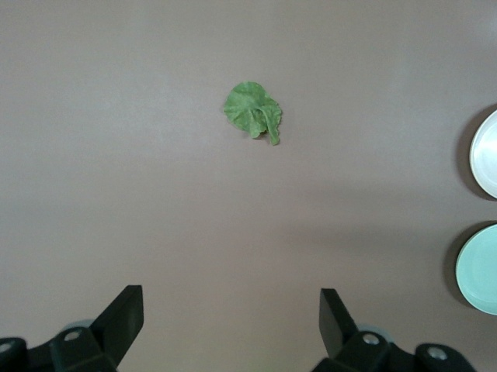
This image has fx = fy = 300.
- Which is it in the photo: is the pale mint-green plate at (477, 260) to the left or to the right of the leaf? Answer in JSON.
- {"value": "right"}
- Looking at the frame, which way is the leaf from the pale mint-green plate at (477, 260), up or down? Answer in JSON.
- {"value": "up"}
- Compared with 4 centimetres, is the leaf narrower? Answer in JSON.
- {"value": false}
